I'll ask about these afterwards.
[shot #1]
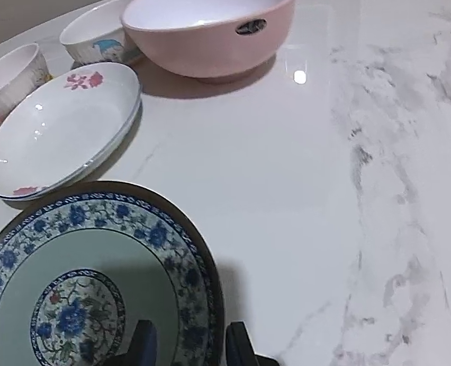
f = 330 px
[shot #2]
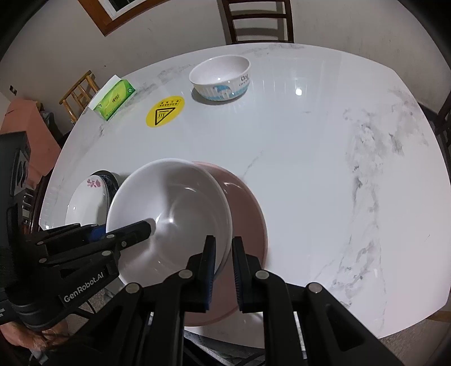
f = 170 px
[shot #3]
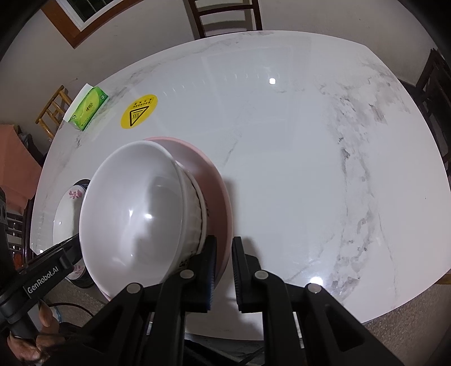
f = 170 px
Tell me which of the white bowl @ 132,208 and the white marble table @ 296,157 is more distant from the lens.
the white marble table
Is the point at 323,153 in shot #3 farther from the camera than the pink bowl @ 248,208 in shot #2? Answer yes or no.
yes
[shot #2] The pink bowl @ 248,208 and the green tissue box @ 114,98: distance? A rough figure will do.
0.52 meters
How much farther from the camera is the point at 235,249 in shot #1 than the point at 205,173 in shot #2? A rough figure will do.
0.06 meters
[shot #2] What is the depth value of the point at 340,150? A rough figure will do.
0.21 meters
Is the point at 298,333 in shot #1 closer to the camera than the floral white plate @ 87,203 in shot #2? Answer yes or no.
yes
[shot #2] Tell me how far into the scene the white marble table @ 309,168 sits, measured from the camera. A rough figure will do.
0.22 meters
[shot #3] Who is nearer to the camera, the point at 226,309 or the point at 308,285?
the point at 308,285
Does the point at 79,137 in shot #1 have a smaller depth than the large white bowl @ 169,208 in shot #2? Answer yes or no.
no
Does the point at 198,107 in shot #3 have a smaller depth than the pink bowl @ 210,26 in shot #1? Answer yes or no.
no
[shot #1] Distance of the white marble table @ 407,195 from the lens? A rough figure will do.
0.20 meters
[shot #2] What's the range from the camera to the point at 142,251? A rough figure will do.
0.16 meters
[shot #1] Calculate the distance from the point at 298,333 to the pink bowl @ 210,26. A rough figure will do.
0.20 meters
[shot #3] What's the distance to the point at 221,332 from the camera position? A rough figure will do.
0.16 meters
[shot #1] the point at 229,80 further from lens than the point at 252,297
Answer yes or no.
yes
